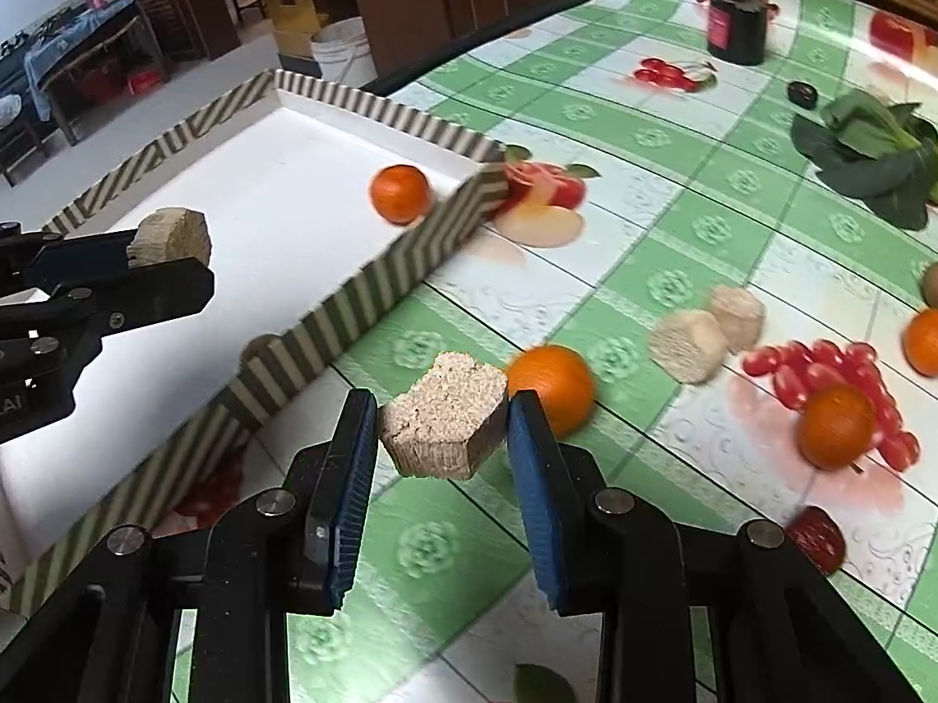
Q1. If a function returns true when its first argument is nearer the camera, does `check(the pale cut chunk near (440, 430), the large orange near (550, 370))` return true?
A1. Yes

Q2. For an observer way out past the large orange near (550, 370) and the pale cut chunk, facing the camera, which would be the foreground object, the pale cut chunk or the large orange near (550, 370)?
A2. The large orange

